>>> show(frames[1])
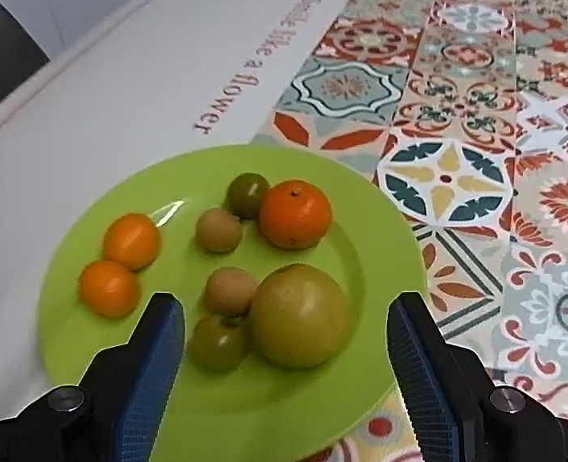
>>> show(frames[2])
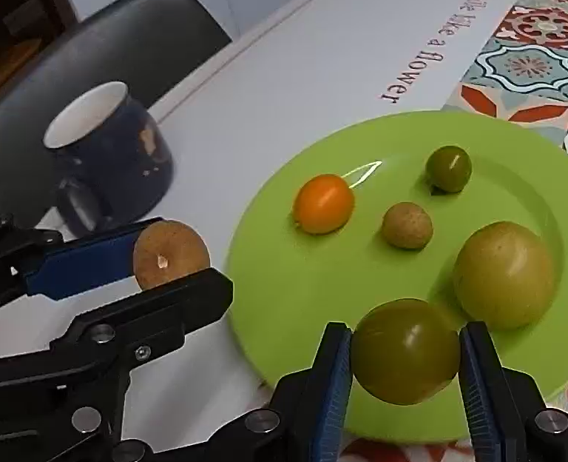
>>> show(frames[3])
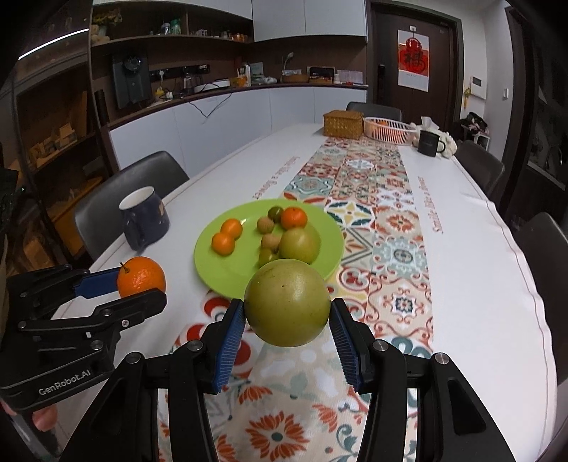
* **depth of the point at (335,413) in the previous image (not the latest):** 92 millimetres.
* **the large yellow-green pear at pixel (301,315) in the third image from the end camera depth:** 223 millimetres.
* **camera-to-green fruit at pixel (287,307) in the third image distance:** 98 millimetres.
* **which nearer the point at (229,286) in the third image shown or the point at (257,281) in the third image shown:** The point at (257,281) in the third image shown.
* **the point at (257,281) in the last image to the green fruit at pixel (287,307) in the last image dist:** 21 millimetres.
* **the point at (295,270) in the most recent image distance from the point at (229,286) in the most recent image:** 172 millimetres.
